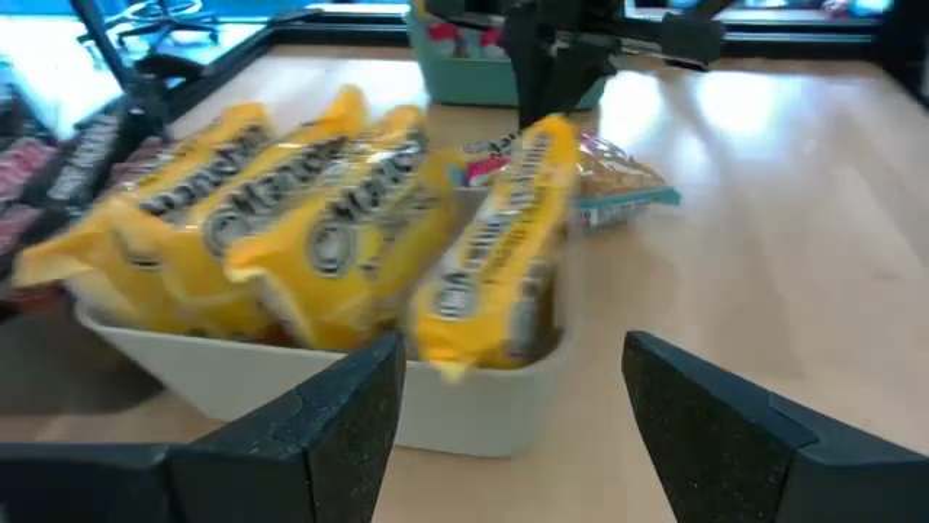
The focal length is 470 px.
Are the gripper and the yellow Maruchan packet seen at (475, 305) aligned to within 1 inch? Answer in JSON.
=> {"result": true}
